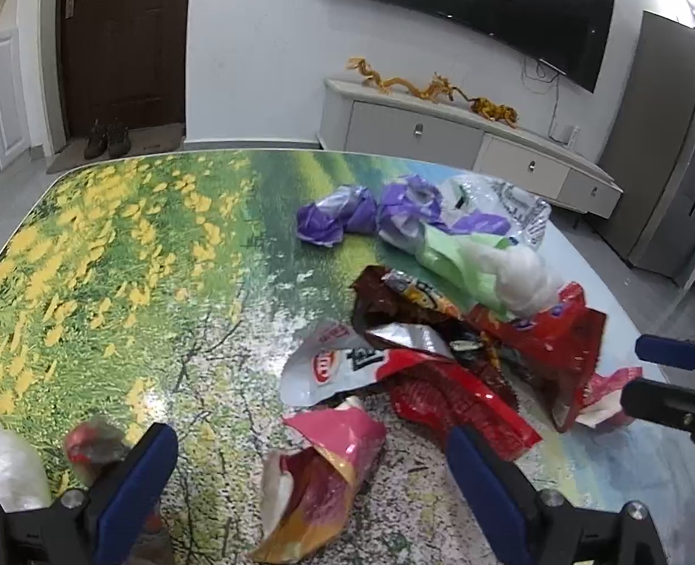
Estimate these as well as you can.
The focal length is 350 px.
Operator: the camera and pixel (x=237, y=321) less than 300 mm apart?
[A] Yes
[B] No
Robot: A
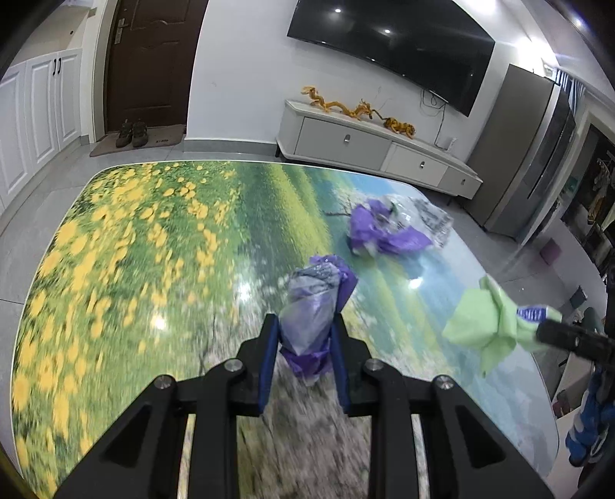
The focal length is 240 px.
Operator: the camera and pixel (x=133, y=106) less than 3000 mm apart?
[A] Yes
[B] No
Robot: A
